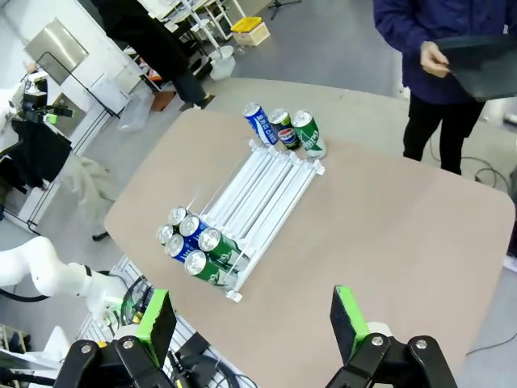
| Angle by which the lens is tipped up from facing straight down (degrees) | 41 |
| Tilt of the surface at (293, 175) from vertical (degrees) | 86 |
